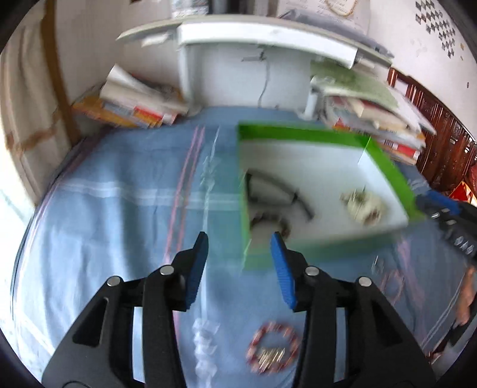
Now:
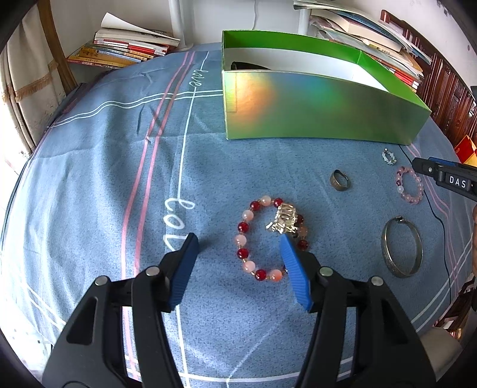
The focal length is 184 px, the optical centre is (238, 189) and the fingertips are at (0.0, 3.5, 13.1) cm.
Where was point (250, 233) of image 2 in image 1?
[259, 344]
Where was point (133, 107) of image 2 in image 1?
[145, 205]
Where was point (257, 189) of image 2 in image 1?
[264, 317]
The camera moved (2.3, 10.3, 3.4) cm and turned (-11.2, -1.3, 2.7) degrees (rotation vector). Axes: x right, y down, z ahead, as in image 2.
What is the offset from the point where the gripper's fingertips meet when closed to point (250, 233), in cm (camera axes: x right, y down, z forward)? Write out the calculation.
In image 1: (259, 344)
Lens distortion: too large to triangulate
Depth by eye ≈ 13.1 cm
Right of the camera = (x - centre x) · depth / focal length = (250 - 238) · 13.1 / 184 = 0.9 cm
Down from the camera = (y - centre y) · depth / focal length = (233 - 189) · 13.1 / 184 = 3.1 cm
From the fingertips = (right, down, depth) - fingertips = (0.9, 3.1, 13.1) - (0.0, 3.5, 13.1) = (0.9, -0.4, 0.0) cm
If I closed now, would that point be between the fingertips? yes
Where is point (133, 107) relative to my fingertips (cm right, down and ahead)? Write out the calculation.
In image 1: (145, 205)
Lens distortion: too large to triangulate
Depth by eye ≈ 22.4 cm
Right of the camera ≈ -15.8 cm
Down from the camera ≈ -12.3 cm
From the fingertips = (right, down, depth) - fingertips = (-15.8, -12.3, 22.4) - (0.0, 3.5, 13.1) = (-15.8, -15.8, 9.3) cm
If I closed now, would that point be between the fingertips? no
